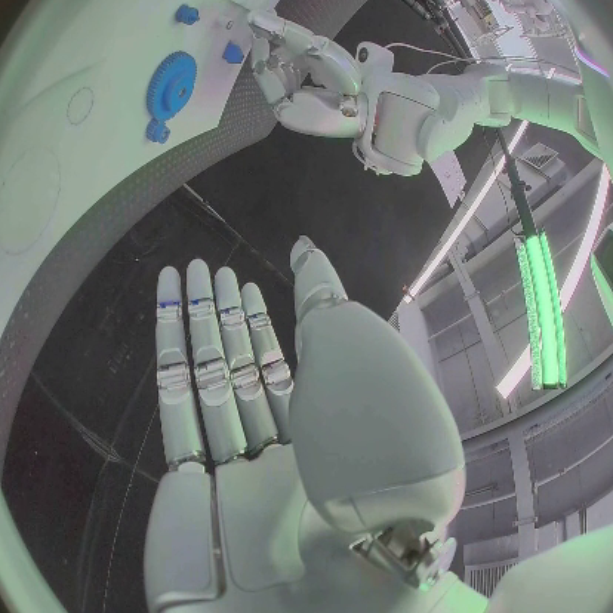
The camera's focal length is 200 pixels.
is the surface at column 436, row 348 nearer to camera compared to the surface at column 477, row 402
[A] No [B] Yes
A

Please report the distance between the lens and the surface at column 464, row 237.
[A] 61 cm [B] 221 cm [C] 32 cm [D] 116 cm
B

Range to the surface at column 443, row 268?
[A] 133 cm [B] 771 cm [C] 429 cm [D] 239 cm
D

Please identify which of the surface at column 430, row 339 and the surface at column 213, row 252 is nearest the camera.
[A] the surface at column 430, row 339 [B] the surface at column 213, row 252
B

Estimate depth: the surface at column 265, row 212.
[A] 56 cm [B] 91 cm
B

